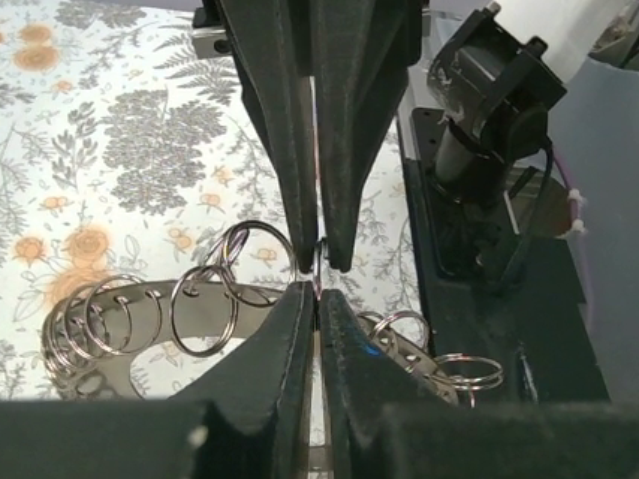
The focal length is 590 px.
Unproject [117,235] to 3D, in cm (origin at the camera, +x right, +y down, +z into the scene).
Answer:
(-14.8, -0.3, 43.0)

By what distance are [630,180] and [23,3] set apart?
0.637m

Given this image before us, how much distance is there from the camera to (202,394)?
0.080m

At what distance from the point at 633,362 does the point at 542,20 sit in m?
0.248

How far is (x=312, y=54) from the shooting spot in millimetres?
141

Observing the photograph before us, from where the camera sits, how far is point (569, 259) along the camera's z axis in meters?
0.472

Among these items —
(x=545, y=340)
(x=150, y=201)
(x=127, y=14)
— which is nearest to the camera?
(x=545, y=340)

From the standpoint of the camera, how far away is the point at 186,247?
0.431m

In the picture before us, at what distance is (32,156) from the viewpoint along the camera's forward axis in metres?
0.470

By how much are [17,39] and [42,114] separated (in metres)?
0.121

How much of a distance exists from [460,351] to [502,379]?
0.108 feet

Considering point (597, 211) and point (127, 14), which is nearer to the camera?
point (597, 211)

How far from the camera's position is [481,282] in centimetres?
44.3

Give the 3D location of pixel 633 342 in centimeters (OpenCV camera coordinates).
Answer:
(23.1, 7.5, 42.9)

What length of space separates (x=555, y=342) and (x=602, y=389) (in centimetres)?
4.3

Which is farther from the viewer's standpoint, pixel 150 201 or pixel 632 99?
pixel 632 99

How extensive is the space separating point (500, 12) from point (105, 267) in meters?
0.322

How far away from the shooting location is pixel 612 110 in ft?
2.035

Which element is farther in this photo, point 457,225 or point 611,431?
point 457,225

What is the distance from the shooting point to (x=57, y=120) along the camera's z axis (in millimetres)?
500

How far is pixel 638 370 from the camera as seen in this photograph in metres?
0.414

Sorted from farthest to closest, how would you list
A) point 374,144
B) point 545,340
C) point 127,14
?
point 127,14 > point 545,340 > point 374,144

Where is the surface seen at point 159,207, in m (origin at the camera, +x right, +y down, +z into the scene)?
(-0.123, -0.025, 0.453)
